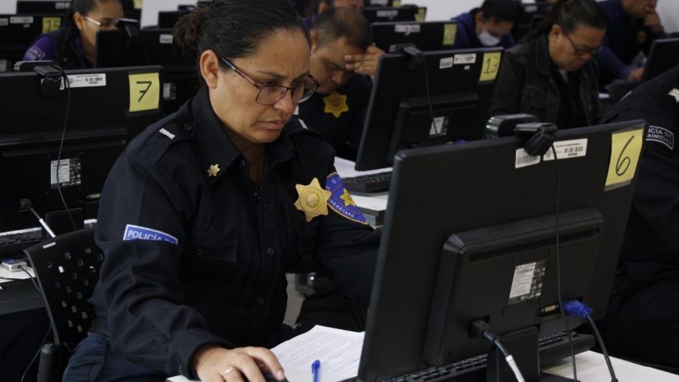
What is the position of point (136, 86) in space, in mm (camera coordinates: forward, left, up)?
(2010, 466, 239)

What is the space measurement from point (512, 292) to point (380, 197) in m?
1.54

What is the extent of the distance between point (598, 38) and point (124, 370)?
250 centimetres

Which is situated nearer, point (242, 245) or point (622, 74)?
point (242, 245)

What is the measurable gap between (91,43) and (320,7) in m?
1.37

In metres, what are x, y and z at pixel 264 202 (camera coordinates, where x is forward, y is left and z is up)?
(1.60, 0.14, -0.02)

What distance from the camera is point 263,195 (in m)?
1.61

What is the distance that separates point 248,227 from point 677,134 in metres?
1.12

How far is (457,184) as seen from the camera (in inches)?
42.3

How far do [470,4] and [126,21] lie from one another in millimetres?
4520

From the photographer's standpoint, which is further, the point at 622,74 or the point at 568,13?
the point at 622,74

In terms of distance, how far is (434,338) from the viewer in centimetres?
113

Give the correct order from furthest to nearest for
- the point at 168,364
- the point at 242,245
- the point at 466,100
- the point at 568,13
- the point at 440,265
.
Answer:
the point at 568,13 → the point at 466,100 → the point at 242,245 → the point at 168,364 → the point at 440,265

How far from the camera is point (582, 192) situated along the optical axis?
1234 millimetres

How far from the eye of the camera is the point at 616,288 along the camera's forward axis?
2.12 m

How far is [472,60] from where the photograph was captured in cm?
275

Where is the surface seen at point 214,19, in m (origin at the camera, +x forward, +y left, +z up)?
(1.58, 0.23, 0.31)

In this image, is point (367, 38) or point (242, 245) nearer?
point (242, 245)

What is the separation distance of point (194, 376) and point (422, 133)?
157 centimetres

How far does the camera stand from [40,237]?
215 cm

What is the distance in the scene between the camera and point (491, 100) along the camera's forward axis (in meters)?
2.91

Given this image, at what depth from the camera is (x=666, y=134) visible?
2.05 m

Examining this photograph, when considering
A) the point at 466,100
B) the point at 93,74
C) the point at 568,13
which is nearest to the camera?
the point at 93,74
